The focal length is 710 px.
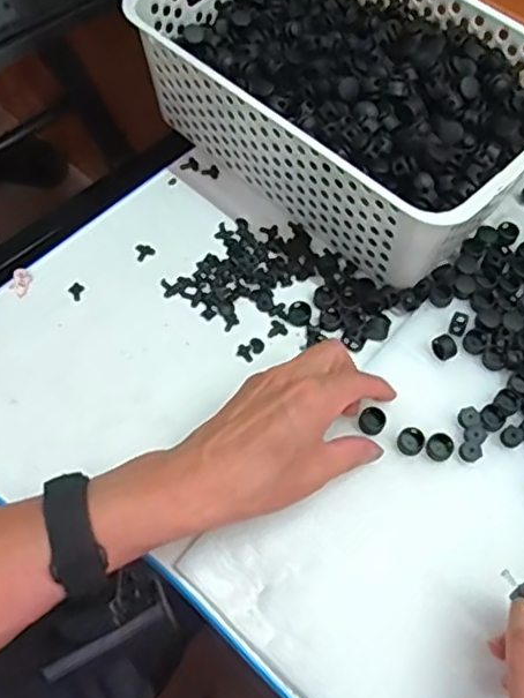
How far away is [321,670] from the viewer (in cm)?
40.6

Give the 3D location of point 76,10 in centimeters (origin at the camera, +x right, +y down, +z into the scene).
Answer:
(-13.9, -25.3, 52.2)

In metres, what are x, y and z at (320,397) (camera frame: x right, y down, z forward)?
(0.033, 0.027, 0.401)

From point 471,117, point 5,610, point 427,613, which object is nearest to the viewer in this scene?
point 5,610

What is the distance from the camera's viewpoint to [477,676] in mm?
401

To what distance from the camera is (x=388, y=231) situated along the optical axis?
18.33 inches

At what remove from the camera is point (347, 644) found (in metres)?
0.412

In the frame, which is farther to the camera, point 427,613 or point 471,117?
point 471,117

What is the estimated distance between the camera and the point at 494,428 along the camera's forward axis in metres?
0.468

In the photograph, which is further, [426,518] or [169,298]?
[169,298]

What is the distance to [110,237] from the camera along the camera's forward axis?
0.548 meters

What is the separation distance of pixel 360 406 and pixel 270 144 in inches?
7.67

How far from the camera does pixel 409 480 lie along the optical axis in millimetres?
456

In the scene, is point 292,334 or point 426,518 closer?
point 426,518

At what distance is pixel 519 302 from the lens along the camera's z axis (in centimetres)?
50.9

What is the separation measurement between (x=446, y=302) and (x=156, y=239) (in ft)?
0.740

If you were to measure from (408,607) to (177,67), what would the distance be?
15.81 inches

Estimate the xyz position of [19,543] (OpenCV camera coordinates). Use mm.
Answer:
(-121, 97, 364)

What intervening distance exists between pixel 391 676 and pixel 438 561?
0.071 metres

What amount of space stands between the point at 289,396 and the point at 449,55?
294 millimetres

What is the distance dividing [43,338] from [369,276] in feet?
0.792

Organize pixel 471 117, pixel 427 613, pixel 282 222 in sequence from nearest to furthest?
pixel 427 613 → pixel 471 117 → pixel 282 222

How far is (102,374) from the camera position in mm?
497
